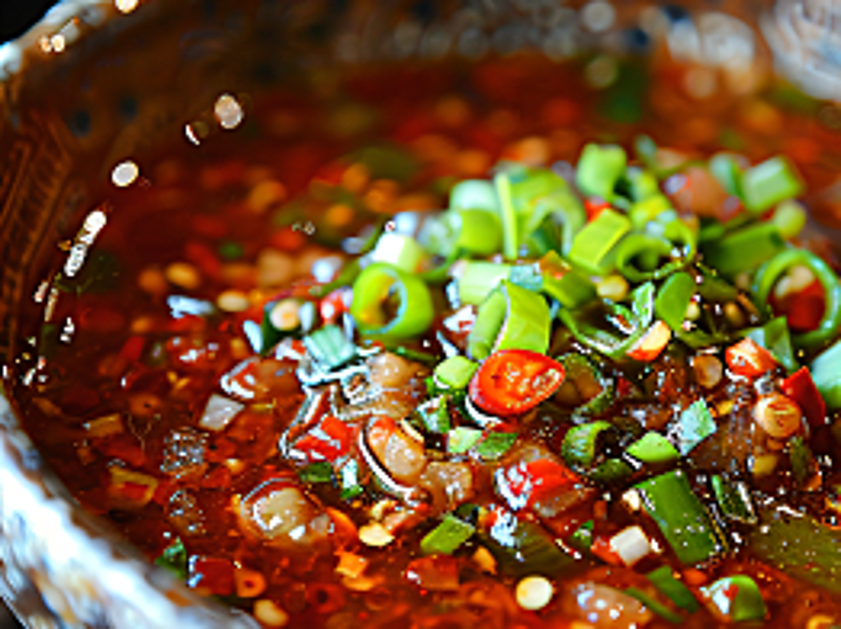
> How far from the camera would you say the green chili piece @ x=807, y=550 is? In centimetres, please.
22.0 centimetres.
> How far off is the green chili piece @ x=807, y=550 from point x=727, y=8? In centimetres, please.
10.8 centimetres.
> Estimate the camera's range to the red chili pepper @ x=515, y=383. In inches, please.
8.9 inches.
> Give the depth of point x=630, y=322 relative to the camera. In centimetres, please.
23.3 centimetres.
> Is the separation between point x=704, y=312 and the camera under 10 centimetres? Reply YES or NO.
NO.
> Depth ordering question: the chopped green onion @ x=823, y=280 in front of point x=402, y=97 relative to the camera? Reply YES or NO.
YES.
